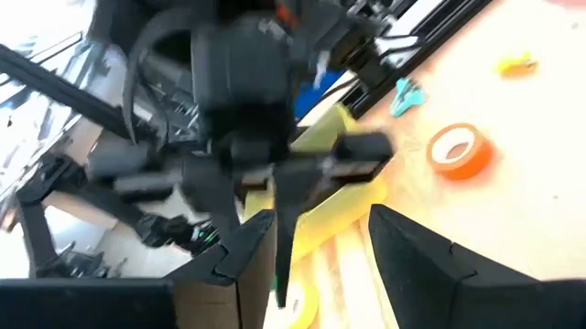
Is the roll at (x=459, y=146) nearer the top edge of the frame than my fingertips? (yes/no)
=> yes
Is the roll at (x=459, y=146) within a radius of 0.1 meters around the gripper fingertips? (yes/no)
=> no
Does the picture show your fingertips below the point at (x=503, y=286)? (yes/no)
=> no
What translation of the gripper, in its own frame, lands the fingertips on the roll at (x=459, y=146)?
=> 0.168 meters to the right / 0.035 meters down / 0.209 meters forward
